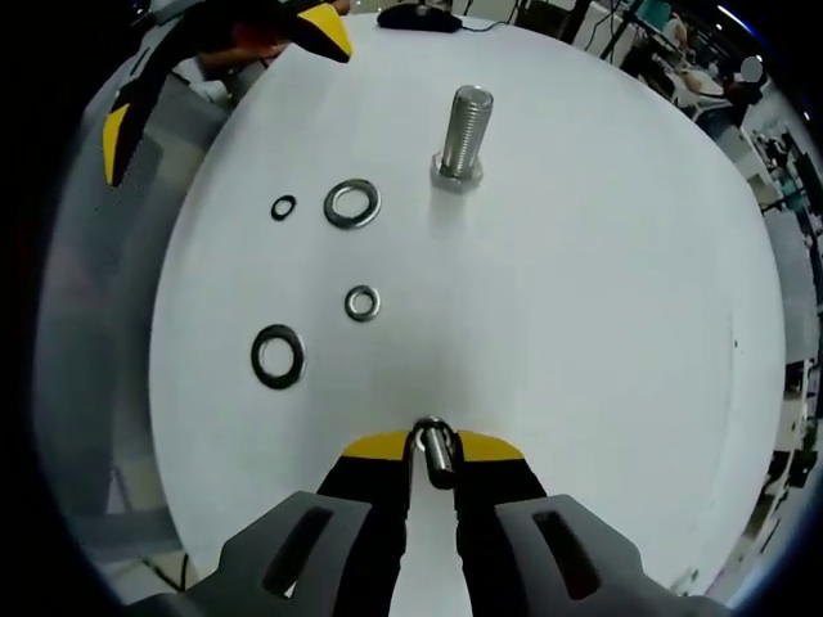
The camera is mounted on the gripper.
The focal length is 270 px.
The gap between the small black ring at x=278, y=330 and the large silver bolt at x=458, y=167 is 119 mm.
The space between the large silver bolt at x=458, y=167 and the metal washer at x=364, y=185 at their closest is 34 mm.
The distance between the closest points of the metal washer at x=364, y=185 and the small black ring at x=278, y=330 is 63 mm.
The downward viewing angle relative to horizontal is 80 degrees.
